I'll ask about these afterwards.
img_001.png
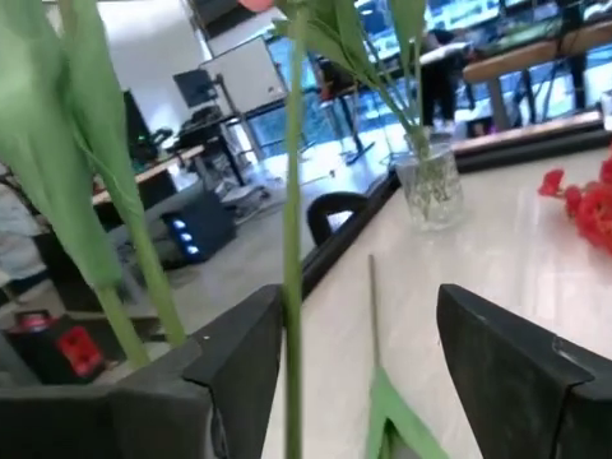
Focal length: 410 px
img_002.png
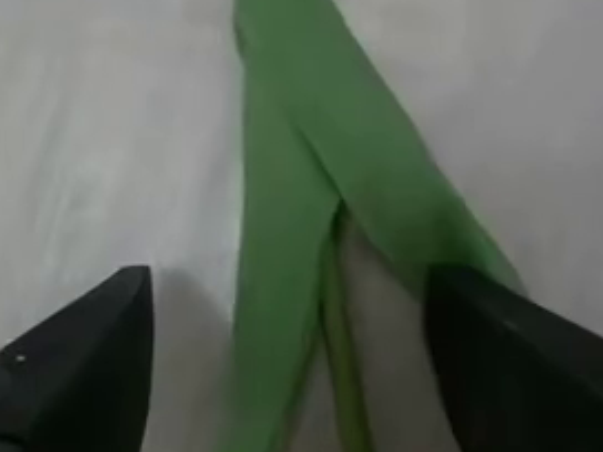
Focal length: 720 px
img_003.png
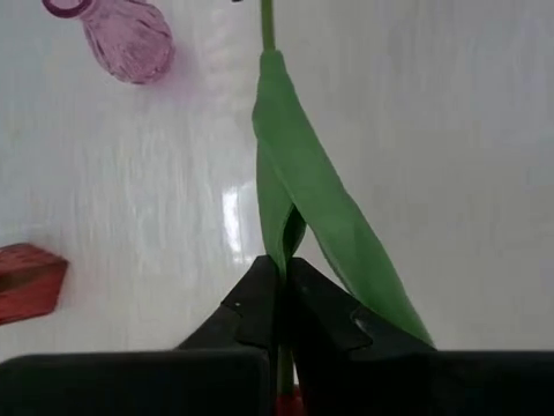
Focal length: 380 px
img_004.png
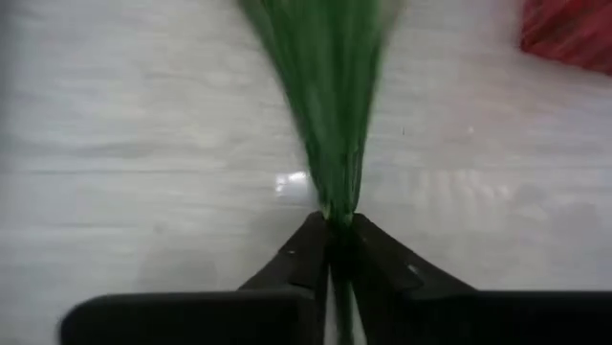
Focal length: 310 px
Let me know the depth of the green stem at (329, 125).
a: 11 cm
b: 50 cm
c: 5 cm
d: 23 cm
a: 11 cm
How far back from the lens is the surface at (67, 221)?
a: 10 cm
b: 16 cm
a: 10 cm
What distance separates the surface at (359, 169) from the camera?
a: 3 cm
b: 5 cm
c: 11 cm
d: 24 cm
c: 11 cm
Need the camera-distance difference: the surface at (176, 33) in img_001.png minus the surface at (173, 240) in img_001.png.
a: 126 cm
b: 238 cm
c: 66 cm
a: 126 cm
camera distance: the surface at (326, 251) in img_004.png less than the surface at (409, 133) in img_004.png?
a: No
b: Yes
b: Yes
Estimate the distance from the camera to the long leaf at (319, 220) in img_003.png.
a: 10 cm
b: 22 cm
a: 10 cm
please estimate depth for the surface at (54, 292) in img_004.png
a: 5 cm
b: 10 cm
b: 10 cm
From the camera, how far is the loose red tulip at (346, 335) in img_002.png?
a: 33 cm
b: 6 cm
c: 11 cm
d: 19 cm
c: 11 cm
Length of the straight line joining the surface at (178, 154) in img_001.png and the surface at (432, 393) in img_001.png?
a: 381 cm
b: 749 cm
a: 381 cm
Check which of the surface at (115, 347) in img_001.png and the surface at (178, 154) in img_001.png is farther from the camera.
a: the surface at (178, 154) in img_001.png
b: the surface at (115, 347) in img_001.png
a: the surface at (178, 154) in img_001.png
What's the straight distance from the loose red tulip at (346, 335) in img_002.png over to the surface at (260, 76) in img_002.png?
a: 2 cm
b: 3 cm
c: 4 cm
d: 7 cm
c: 4 cm
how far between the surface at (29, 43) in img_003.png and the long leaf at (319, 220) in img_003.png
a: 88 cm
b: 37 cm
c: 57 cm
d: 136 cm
b: 37 cm
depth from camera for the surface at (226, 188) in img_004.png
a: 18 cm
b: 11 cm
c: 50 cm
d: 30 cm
b: 11 cm
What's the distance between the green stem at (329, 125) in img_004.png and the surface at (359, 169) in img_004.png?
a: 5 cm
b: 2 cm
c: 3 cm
b: 2 cm
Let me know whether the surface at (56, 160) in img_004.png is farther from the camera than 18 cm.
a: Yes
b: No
b: No
